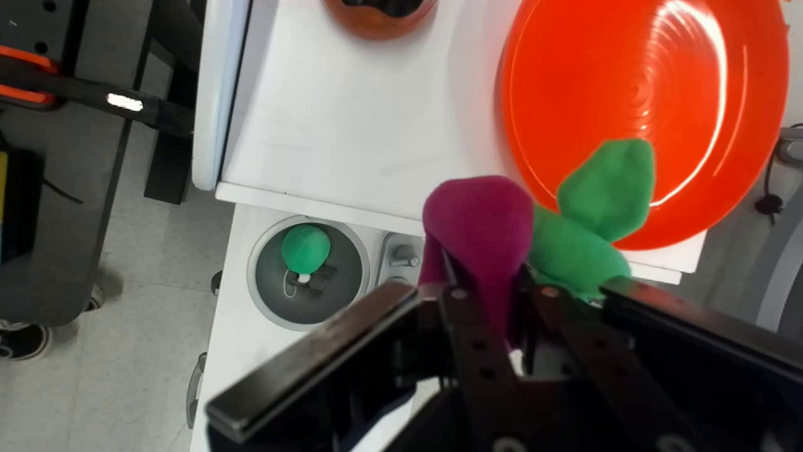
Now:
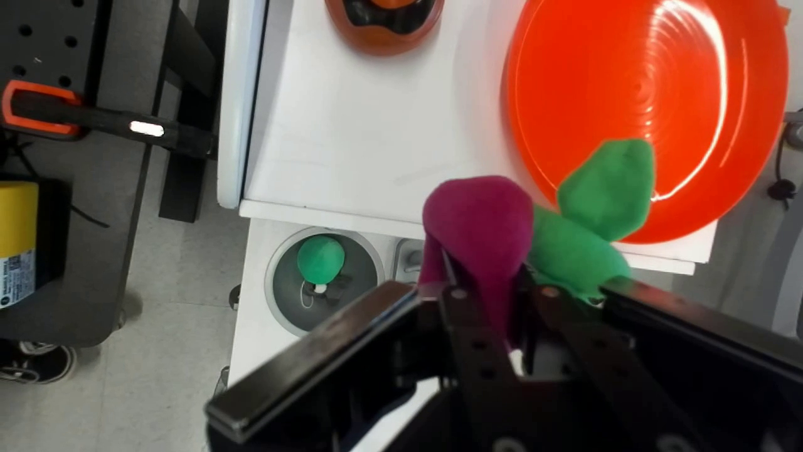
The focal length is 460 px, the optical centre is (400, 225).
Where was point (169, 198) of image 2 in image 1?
[157, 178]
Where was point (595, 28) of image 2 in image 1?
[596, 25]
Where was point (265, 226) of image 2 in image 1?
[251, 212]
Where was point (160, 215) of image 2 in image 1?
[146, 194]
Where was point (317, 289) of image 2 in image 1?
[301, 278]
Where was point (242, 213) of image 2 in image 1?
[219, 196]
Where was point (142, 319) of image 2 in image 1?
[122, 300]
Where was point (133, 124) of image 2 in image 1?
[110, 97]
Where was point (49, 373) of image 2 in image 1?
[23, 350]
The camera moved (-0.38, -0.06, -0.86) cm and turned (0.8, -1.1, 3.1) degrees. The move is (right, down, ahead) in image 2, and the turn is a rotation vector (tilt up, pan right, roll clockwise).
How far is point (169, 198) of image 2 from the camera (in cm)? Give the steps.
Same point in image 1: (157, 178)
Lens distortion: small
With the camera's turn undone = (157, 178) rotated by (-0.8, 1.1, -3.1) degrees = (166, 198)
Parallax in x = 166 - 169 = -3 px, too small to triangulate
Depth by eye: about 95.9 cm
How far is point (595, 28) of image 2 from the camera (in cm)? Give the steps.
Same point in image 1: (596, 25)
Lens distortion: small
With the camera's turn undone = (596, 25) rotated by (-0.8, 1.1, -3.1) degrees = (594, 20)
Parallax in y = 20 - 28 = -8 px, too small to triangulate
Depth by eye: about 26.6 cm
